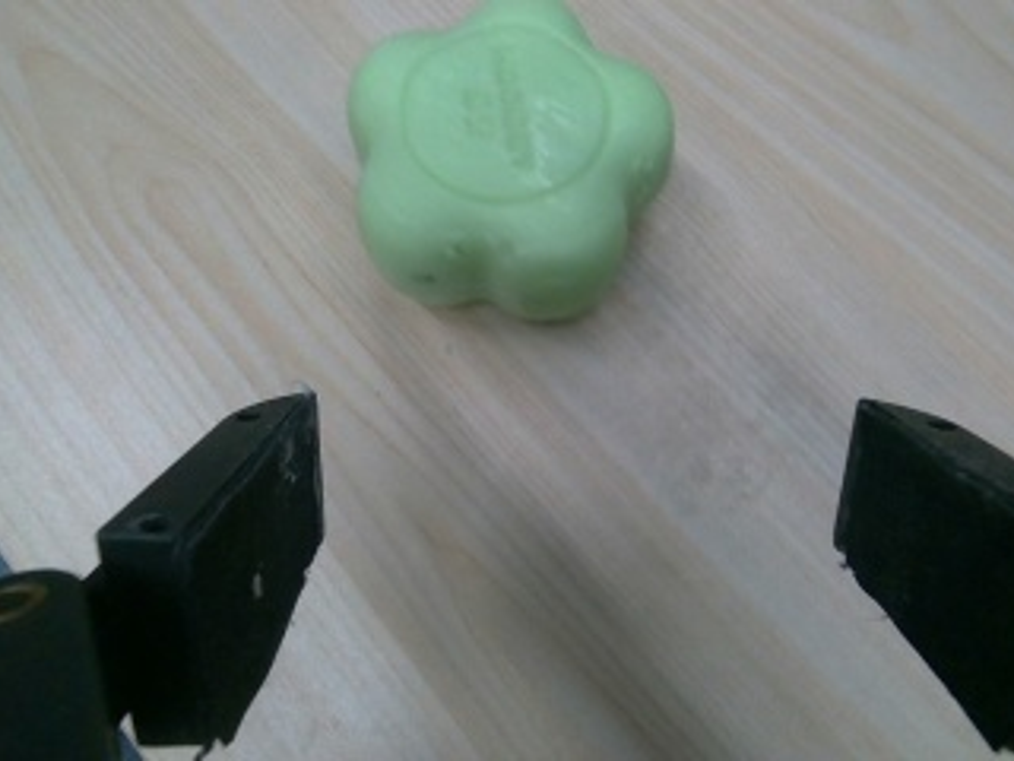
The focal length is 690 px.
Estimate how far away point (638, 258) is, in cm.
15.5
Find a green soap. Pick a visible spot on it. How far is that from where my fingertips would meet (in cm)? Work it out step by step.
Where the fingertips would meet: pixel (566, 433), depth ≈ 11.2 cm
Green soap: pixel (511, 125), depth ≈ 12.4 cm
Ahead = object depth - fingertip depth = 12.4 - 11.2 = 1.2 cm
Right of the fingertips ≈ -0.9 cm
Down from the fingertips ≈ -5.5 cm
Straight-line distance = √(ahead² + right² + down²) = √(1.2² + (-0.9)² + (-5.5)²) = 5.7 cm
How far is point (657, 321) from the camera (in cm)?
15.2
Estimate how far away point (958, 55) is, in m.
0.169
